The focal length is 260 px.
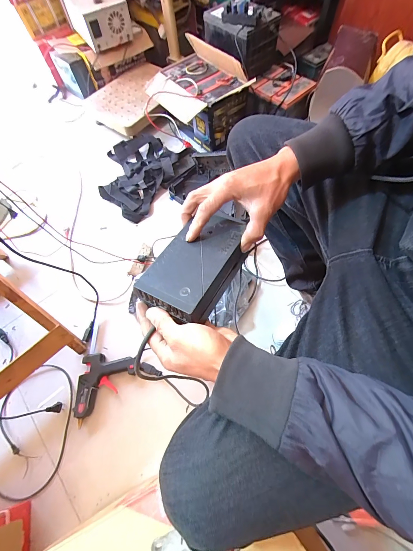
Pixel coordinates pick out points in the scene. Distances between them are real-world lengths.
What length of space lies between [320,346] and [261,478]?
0.159 metres

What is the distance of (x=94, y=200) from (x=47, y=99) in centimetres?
69.2

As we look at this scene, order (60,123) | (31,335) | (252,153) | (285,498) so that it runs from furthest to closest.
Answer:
1. (60,123)
2. (31,335)
3. (252,153)
4. (285,498)

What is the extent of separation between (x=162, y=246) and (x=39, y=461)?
0.660m

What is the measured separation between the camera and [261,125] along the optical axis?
0.475 meters

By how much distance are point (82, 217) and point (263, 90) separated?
2.716 feet

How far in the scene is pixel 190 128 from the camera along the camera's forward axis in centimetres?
112.3

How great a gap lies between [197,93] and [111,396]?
1.023 metres

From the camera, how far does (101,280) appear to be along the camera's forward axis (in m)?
0.813

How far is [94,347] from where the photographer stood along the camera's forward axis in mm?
766

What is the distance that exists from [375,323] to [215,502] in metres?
0.260

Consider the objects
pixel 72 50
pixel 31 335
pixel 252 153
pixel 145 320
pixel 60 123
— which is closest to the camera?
pixel 145 320

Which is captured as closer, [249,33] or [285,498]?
[285,498]

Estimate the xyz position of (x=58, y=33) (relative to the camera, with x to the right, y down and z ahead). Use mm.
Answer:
(-606, -992, 1068)

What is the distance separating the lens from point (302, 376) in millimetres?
249

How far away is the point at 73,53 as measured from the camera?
104.4 centimetres

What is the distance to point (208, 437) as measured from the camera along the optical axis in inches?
10.77

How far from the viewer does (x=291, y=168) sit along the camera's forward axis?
343 millimetres

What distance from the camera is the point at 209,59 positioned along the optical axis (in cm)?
98.8

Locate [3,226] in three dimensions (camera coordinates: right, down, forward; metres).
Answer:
(-0.693, -0.166, 0.890)

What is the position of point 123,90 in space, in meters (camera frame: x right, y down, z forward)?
(-0.350, -0.782, 1.105)

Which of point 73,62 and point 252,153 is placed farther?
point 73,62
